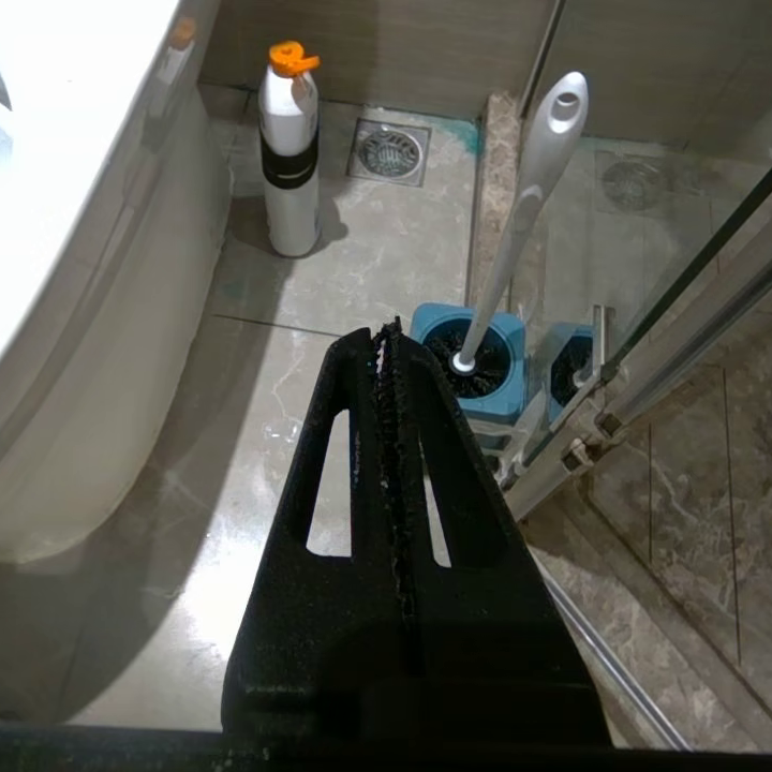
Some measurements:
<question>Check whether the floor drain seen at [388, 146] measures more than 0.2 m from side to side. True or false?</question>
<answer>false</answer>
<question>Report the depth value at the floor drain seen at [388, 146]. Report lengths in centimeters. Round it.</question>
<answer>90</answer>
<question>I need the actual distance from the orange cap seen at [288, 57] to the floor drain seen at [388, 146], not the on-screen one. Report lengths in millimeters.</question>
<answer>333</answer>
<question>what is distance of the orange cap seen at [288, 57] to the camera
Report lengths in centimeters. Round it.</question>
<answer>59</answer>
